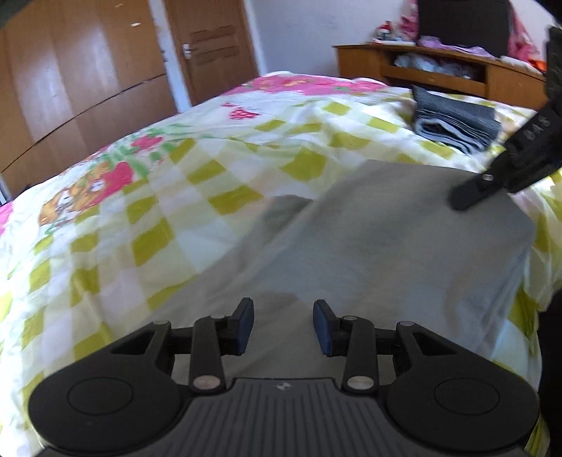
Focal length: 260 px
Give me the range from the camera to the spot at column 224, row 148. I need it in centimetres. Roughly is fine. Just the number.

41

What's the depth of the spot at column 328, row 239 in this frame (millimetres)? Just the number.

180

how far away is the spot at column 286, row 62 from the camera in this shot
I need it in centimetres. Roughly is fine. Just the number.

231

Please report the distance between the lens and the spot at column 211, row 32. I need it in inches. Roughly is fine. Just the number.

80

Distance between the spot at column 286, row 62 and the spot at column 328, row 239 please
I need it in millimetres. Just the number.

2882

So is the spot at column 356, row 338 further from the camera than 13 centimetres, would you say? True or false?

false

